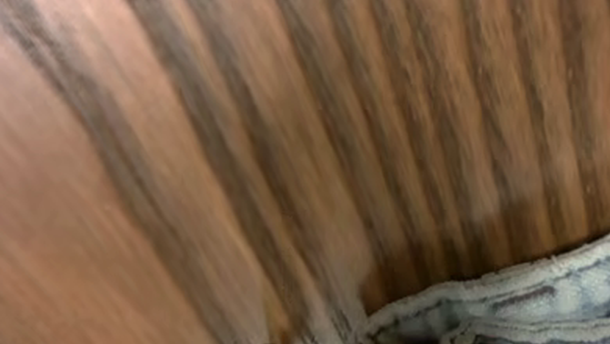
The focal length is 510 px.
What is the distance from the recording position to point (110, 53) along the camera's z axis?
8.3cm

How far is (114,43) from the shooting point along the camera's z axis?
82mm

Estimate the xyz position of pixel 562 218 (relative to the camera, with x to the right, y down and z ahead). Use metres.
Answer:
(0.045, 0.008, 0.083)

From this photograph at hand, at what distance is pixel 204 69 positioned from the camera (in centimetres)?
8.2

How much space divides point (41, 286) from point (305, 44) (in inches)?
2.64

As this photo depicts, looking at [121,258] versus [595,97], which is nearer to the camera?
[595,97]

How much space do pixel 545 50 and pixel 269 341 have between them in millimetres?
73

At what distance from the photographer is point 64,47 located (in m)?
0.083

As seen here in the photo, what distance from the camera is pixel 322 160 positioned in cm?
8.5

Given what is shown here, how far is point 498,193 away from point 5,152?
0.269 feet

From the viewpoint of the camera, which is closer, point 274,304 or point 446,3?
point 446,3

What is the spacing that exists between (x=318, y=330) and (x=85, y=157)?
51 millimetres

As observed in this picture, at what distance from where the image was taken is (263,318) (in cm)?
9.8

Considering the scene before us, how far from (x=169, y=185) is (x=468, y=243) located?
0.172 ft

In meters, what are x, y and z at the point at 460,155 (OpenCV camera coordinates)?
(0.026, -0.003, 0.081)

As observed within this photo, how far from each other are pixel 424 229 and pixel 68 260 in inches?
2.53

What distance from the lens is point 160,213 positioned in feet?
0.302

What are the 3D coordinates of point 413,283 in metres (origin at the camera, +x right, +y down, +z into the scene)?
(0.020, 0.021, 0.091)

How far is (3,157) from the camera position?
0.091 m

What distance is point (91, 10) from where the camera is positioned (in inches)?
3.17
